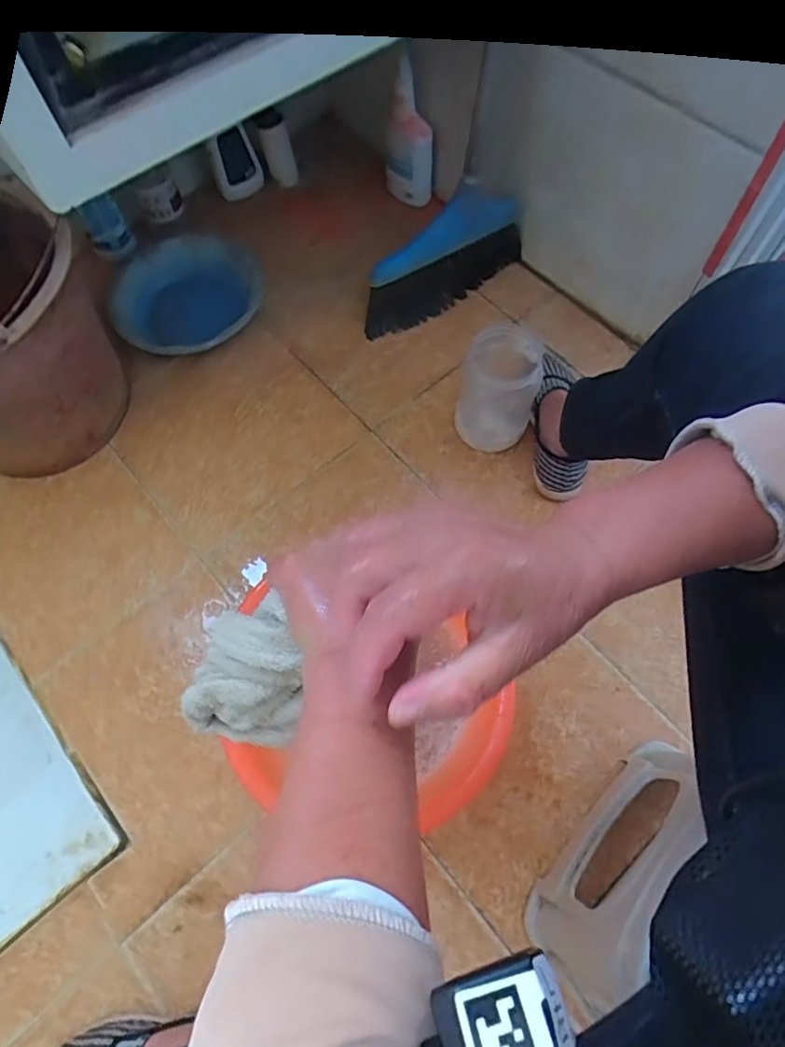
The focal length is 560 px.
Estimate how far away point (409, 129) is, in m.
0.831
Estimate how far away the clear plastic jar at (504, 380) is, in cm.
75.3
